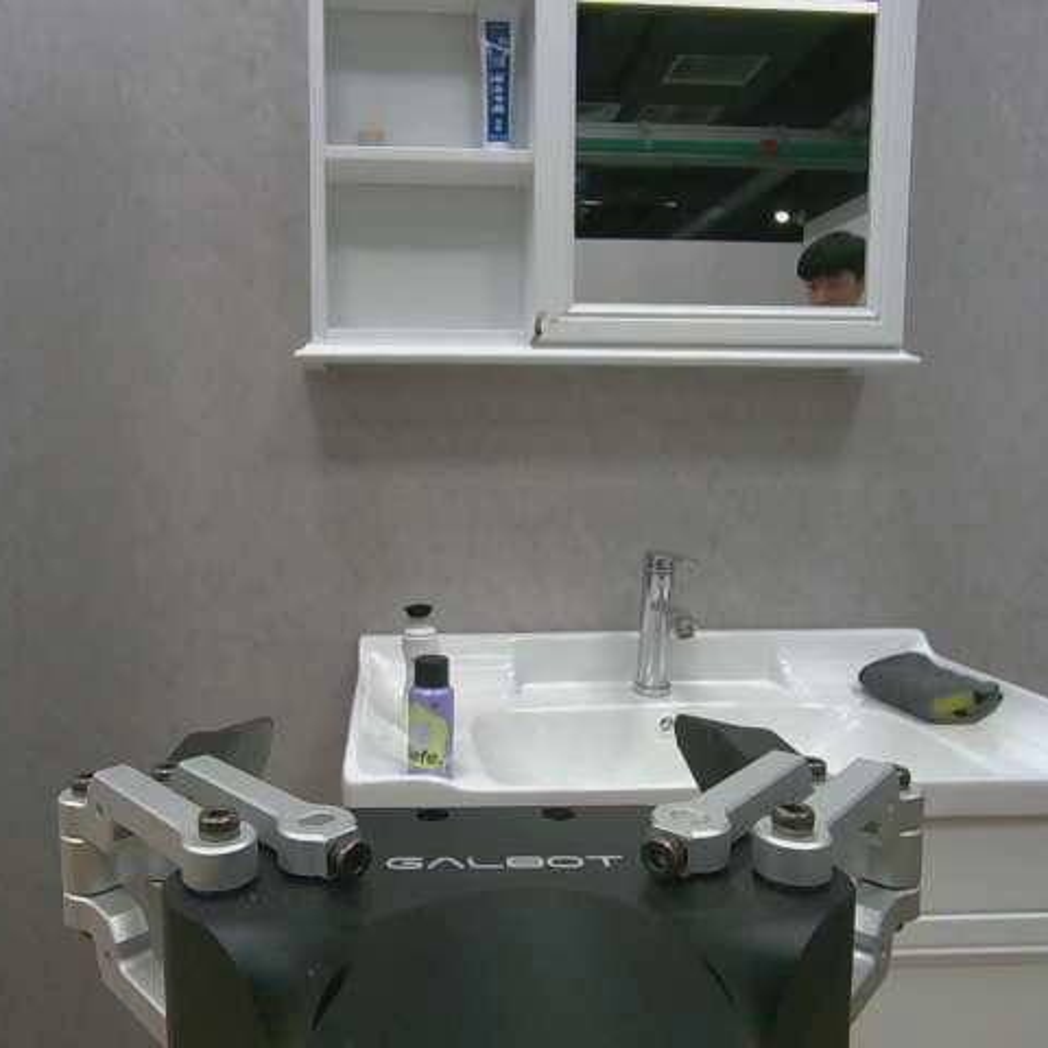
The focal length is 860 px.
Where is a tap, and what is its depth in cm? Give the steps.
Location: (662, 623)
Edge pixels: (659, 695), (670, 556)
Apparent size = √((670 - 659)² + (695 - 556)²) = 139 px
Actual size ≈ 18.8 cm
Distance = focal length · actual size / apparent size = 860 · 18.8 / 139 = 116.3 cm
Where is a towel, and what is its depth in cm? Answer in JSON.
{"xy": [926, 686], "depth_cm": 104.0}
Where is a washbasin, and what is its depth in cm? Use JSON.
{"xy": [581, 747], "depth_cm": 108.0}
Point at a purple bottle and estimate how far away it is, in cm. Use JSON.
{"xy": [429, 712], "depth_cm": 80.9}
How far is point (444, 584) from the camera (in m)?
1.188
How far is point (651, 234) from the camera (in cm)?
108.3
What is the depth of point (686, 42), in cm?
104.6
